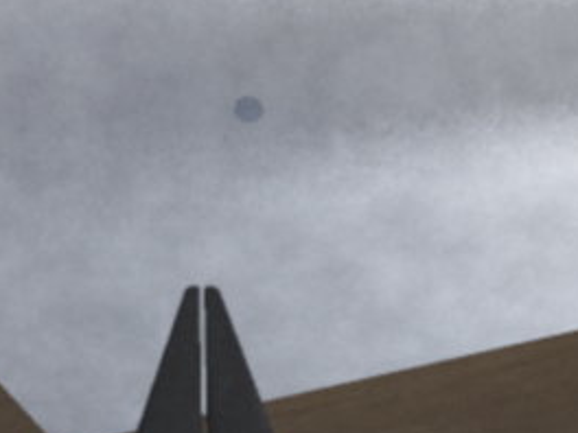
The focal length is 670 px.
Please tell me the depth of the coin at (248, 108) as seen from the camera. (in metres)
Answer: 0.460
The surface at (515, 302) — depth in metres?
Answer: 0.579
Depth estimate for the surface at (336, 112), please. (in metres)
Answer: 0.466
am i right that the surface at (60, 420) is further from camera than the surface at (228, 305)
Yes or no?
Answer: yes
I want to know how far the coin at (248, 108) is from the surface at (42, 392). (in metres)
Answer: 0.380
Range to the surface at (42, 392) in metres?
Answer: 0.651
